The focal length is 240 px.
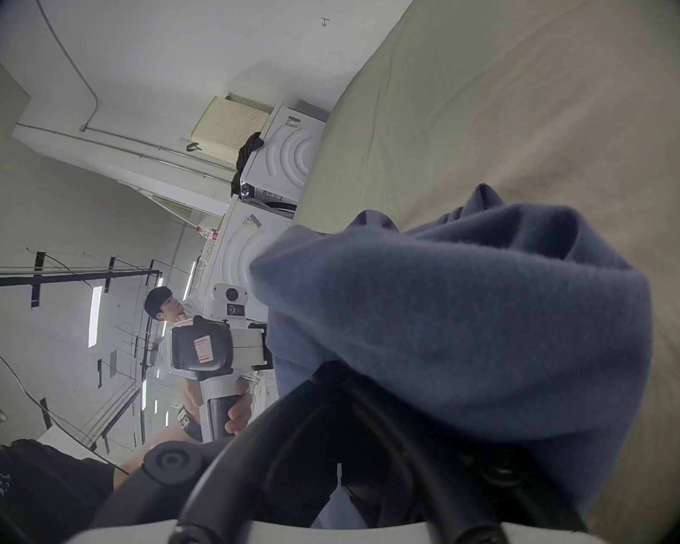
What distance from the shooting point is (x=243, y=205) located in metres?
1.142

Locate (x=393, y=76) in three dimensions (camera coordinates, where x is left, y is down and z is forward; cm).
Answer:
(-8.5, -30.7, 29.1)

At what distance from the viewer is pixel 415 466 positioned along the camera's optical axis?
0.047 metres

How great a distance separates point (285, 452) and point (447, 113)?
0.206m

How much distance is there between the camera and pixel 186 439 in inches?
9.22

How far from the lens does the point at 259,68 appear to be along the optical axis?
1027 mm

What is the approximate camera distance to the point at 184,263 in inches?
207.71

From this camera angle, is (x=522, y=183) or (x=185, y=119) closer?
(x=522, y=183)

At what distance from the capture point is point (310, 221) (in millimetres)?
575

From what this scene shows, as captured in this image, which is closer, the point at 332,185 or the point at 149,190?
the point at 332,185

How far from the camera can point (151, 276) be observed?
536.6 cm

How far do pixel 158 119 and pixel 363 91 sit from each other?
7.771ft

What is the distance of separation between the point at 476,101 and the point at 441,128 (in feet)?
0.116

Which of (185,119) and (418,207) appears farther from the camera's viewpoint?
(185,119)

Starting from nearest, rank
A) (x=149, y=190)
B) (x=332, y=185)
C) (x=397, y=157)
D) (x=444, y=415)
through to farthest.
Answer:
1. (x=444, y=415)
2. (x=397, y=157)
3. (x=332, y=185)
4. (x=149, y=190)

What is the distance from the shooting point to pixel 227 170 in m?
1.900

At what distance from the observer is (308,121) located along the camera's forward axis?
1248 millimetres

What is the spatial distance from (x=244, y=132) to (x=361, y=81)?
40.64 inches

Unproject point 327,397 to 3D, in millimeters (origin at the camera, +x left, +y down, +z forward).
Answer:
(5, 45, 79)

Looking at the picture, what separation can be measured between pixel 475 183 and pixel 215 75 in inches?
71.69

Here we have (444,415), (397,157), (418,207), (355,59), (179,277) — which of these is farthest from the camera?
(179,277)

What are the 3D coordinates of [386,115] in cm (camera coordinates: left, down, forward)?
(-6.0, -20.1, 26.3)

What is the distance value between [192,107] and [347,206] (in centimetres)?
215.4
